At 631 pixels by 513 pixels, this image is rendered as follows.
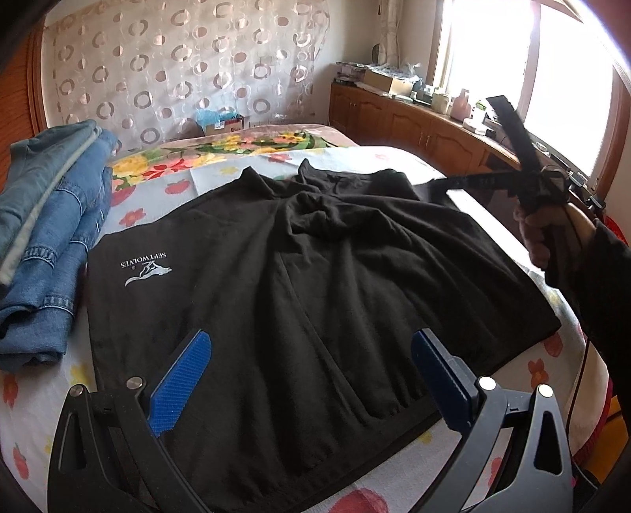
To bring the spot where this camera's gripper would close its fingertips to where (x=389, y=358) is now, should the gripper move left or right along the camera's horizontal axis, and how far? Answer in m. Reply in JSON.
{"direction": "right", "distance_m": 0.048}

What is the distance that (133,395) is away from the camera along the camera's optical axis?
0.178ft

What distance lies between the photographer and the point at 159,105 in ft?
4.007

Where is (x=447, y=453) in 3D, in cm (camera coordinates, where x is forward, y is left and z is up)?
(9.4, -8.1, -11.0)

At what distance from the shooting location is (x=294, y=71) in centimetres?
145.9

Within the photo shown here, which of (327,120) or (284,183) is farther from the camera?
(327,120)

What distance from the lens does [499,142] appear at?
97.9 centimetres

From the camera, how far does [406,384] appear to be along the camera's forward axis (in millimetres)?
123

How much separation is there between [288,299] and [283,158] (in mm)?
239

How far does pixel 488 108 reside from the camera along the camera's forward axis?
1.027m

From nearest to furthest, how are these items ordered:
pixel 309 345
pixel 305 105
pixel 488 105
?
1. pixel 309 345
2. pixel 488 105
3. pixel 305 105

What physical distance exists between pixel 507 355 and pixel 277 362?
0.534 feet

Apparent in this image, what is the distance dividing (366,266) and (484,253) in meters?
0.139

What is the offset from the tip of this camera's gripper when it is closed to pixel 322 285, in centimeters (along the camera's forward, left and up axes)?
(3.5, -0.9, 2.1)

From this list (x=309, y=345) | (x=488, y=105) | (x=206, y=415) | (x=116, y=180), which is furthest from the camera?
(x=488, y=105)

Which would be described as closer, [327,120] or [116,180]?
[116,180]

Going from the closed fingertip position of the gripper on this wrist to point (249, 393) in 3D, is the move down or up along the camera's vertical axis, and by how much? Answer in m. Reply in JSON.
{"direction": "down", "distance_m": 0.032}

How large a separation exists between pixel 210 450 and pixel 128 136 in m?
2.037

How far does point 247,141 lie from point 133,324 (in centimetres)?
113.4

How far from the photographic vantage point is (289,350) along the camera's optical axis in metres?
0.130

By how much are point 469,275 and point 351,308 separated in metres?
0.121

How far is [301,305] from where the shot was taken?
15.3 centimetres

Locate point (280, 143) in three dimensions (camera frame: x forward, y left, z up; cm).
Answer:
(104.9, 13.9, 58.1)

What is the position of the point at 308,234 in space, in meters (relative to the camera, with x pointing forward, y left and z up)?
(0.196, 0.001, 0.025)

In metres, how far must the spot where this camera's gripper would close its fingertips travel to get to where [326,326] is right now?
0.019

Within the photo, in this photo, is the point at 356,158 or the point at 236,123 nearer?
the point at 356,158

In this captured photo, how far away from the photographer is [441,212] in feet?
0.742
